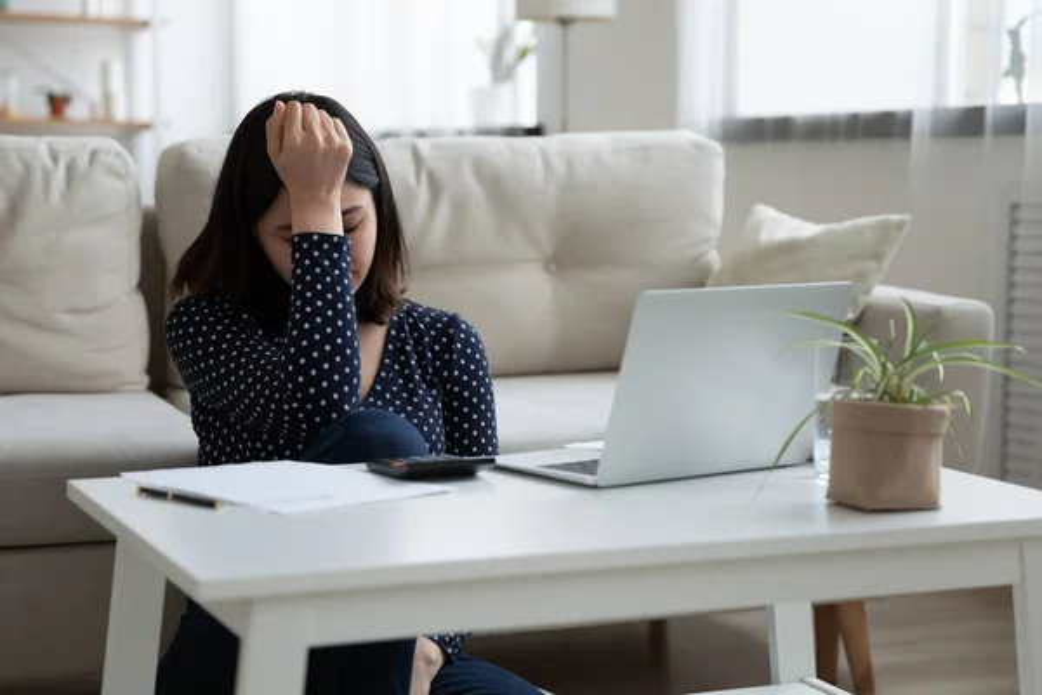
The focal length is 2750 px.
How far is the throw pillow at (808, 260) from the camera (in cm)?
485.5
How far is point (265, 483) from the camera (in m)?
2.992
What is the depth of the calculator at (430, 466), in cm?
308.5
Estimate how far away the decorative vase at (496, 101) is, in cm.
952.5
